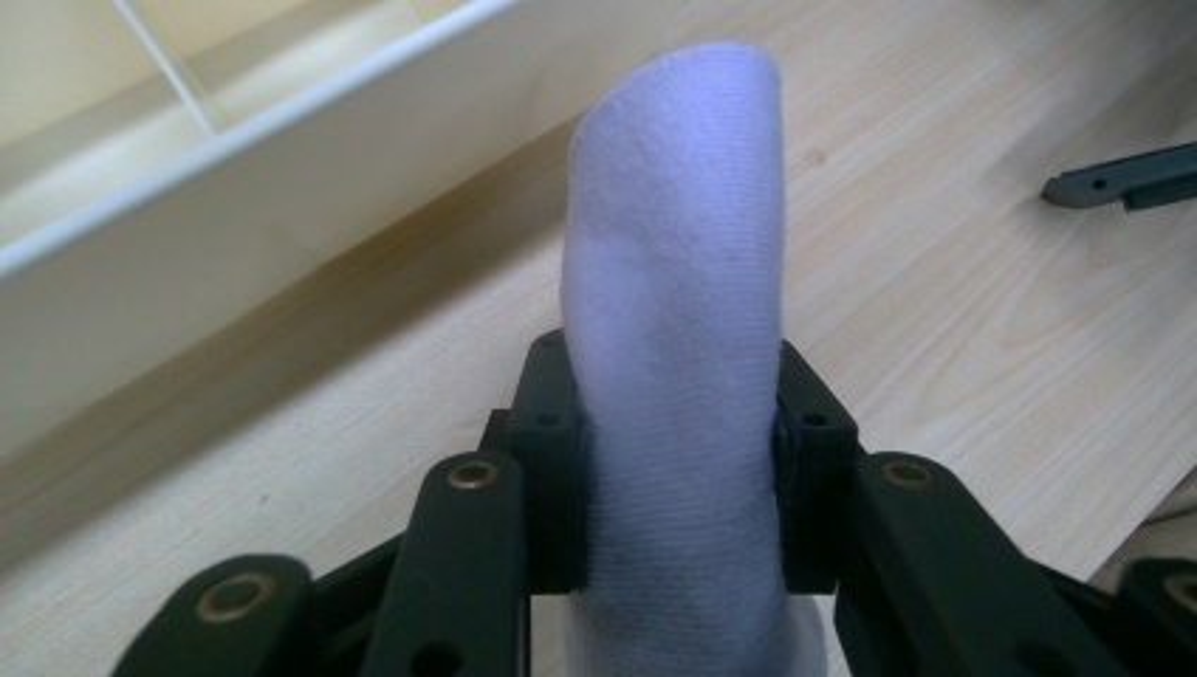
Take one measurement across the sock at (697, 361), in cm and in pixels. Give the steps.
Actual size ≈ 2.9 cm
Endpoints: (575, 364), (778, 360)
Size in pixels = √((778 - 575)² + (364 - 360)²) = 203 px
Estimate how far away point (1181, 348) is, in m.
0.202
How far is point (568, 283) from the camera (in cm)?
9.1
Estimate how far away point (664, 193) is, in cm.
8.1
